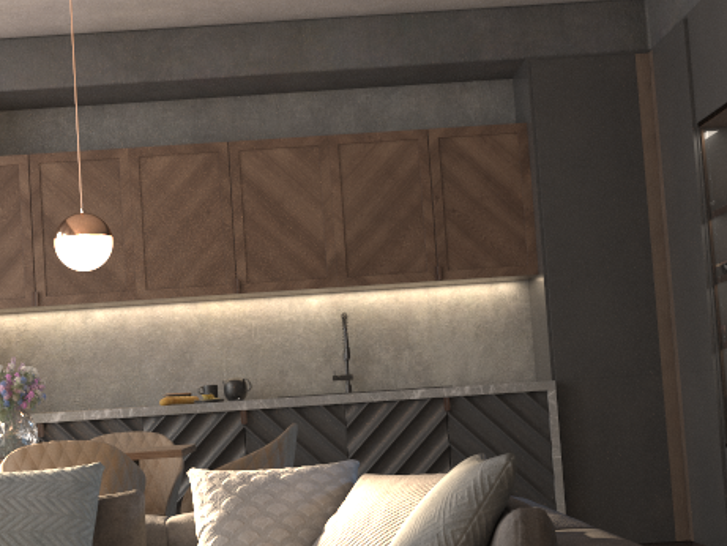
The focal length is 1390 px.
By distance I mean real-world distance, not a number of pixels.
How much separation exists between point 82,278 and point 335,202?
4.86 ft

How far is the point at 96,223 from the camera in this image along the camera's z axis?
5631 millimetres

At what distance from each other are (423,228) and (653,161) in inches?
51.9

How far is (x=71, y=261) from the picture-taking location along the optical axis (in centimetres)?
561

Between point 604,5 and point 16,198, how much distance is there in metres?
3.48

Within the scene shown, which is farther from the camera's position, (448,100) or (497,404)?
(448,100)

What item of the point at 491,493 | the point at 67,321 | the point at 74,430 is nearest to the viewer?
the point at 491,493

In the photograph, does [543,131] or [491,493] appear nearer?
[491,493]

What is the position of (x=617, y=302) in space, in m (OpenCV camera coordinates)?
(1.39, 0.16, 7.73)

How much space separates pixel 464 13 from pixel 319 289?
1745 mm

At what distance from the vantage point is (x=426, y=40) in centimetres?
784

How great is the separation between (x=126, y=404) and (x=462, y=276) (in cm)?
208

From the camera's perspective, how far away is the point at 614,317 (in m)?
7.72

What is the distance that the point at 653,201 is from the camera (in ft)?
25.6

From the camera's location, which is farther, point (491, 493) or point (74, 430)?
point (74, 430)

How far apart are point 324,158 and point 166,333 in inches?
54.3

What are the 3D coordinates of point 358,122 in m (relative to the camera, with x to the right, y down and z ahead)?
(-0.03, -0.89, 8.27)

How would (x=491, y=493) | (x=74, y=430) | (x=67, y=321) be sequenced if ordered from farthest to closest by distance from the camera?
(x=67, y=321) → (x=74, y=430) → (x=491, y=493)

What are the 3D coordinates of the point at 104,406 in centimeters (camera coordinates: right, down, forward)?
(-151, 78, 803)

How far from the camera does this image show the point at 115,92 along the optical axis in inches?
312

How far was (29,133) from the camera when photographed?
321 inches

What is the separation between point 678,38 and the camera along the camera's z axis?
729cm

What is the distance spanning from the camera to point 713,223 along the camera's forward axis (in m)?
7.00
